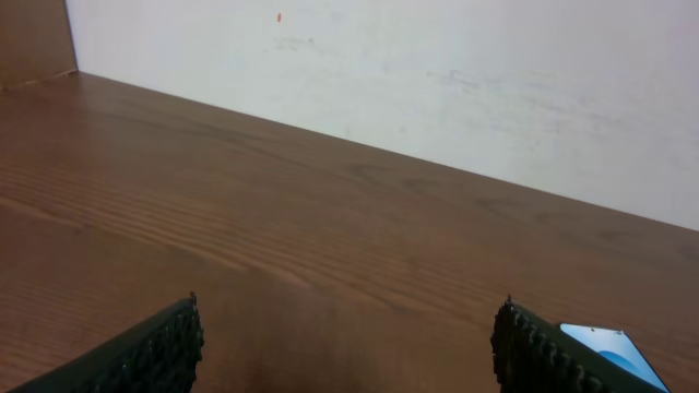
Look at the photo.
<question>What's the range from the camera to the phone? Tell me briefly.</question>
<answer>32.9 cm, roughly.</answer>
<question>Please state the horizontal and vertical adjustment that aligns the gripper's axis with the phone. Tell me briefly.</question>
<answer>That's 24.0 cm right and 19.5 cm down.</answer>
